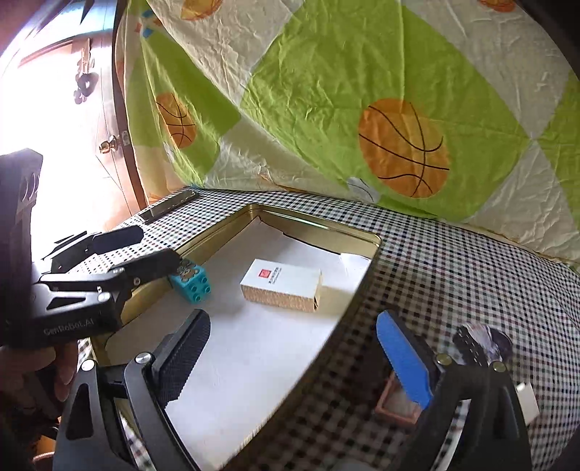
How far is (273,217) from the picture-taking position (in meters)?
0.324

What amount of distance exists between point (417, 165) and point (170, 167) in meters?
0.628

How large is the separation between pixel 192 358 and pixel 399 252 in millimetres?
291

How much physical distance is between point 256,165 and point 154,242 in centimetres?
26.1

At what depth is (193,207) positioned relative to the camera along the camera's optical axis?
46.4 cm

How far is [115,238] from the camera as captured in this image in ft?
0.518

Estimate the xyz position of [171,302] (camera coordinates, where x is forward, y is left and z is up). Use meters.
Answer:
(0.227, 0.141, -0.062)

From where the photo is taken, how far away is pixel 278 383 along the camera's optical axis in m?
0.157

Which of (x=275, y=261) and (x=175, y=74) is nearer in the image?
(x=275, y=261)

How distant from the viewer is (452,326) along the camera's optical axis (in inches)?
7.24

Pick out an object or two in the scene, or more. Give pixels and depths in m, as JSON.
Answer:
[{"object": "dark flat bar", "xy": [170, 207], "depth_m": 0.462}, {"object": "brown framed tile", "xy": [397, 408], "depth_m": 0.119}, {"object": "teal bear block", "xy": [192, 281], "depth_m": 0.217}]

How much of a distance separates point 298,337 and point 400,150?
0.302 metres

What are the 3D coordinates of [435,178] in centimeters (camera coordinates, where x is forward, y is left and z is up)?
(28.8, -22.7, 11.3)

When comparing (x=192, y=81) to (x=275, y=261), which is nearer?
(x=275, y=261)

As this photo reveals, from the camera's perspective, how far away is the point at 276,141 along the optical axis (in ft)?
1.293

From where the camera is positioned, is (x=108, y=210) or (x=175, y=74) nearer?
(x=175, y=74)

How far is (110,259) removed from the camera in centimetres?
31.6

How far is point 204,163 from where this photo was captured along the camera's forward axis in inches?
18.75
